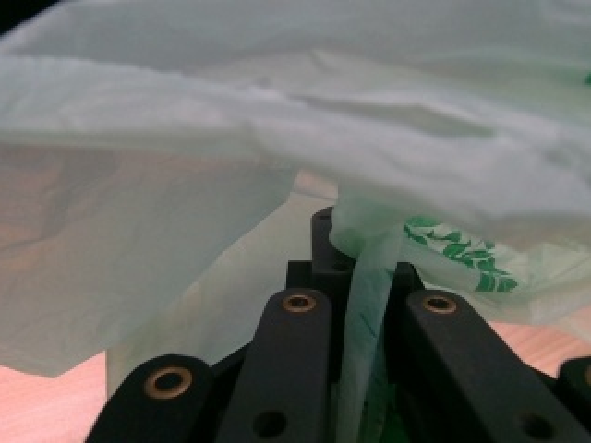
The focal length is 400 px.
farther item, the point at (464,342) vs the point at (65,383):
the point at (65,383)
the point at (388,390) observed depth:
3 inches
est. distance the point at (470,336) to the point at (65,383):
9 inches
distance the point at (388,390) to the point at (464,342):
1 inch
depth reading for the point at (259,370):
2 inches
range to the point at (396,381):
3 inches
